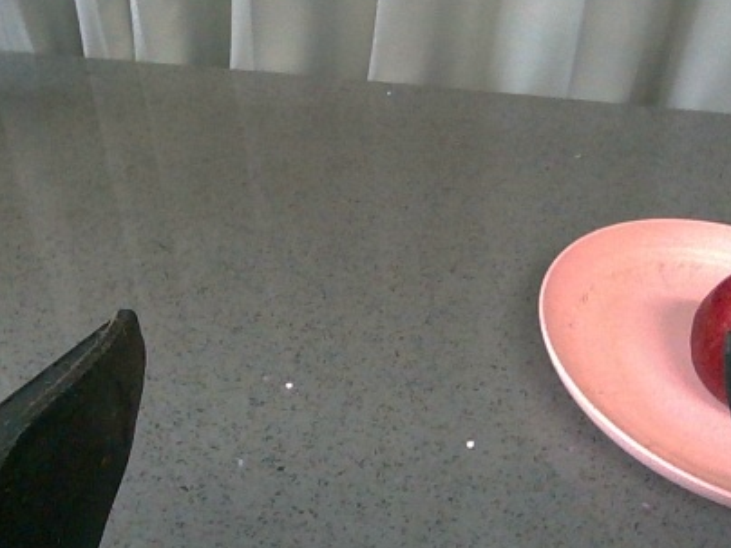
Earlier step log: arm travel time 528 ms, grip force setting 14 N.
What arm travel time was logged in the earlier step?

528 ms

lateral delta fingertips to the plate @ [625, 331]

Right 15.4 cm

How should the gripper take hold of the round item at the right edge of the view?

Close the fingers gently around its sides so that it isn't bruised or sent rolling.

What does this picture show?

It shows a speckled grey surface with part of a pink plate holding a round red object at the right, and dark gripper fingers at the edges.

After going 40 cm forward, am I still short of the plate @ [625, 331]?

Nope

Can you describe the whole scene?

A mostly empty, speckled grey tabletop fills the view, with pale curtain-like fabric hanging along the back. On the right, a pink plate with a round red object on it is cut off by the edge of the photo. A dark gripper finger reaches in from the lower left, and a bit of another dark part shows at the right edge.

